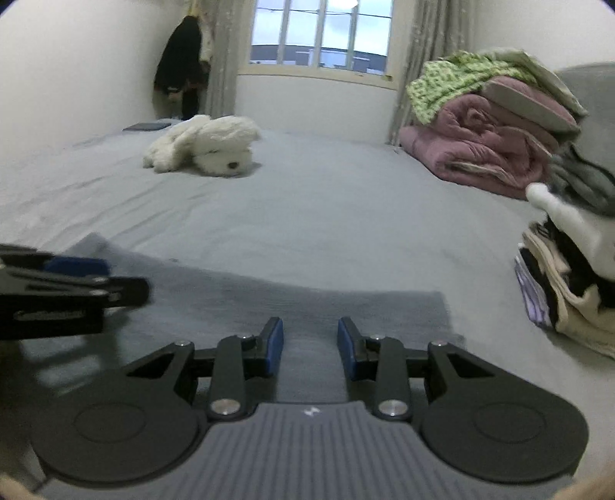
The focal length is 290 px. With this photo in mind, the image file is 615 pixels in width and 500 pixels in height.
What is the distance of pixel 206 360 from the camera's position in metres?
0.09

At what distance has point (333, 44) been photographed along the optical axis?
2.02 metres

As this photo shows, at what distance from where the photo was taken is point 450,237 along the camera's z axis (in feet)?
1.24

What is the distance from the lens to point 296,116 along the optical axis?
224.4cm

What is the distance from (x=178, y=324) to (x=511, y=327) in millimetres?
269

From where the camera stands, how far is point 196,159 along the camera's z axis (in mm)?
500

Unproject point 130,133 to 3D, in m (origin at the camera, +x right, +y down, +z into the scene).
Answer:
(-0.868, -0.584, 1.082)

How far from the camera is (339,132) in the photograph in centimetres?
224.0

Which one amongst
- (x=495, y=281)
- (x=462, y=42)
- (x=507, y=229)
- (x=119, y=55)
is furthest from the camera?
(x=462, y=42)

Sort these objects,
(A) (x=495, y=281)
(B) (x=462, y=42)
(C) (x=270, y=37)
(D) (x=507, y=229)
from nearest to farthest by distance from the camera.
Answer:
(A) (x=495, y=281) < (D) (x=507, y=229) < (B) (x=462, y=42) < (C) (x=270, y=37)

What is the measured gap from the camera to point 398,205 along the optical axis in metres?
0.47

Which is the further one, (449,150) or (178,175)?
(449,150)

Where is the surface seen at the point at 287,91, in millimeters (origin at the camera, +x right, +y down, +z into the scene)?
(-200, -1394, 2159)

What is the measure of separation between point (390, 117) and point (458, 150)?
1604 millimetres

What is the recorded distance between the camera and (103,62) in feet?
4.01

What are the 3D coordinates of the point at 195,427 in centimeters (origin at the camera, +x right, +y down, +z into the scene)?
(-2.4, 3.6, 4.8)

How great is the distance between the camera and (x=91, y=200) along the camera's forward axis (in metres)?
0.34

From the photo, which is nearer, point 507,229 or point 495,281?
point 495,281

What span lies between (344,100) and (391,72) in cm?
49.8

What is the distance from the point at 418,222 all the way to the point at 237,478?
16.65 inches

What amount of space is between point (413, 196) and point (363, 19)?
7.855ft

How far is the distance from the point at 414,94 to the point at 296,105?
4.856 ft

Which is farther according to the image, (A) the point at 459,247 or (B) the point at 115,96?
(B) the point at 115,96
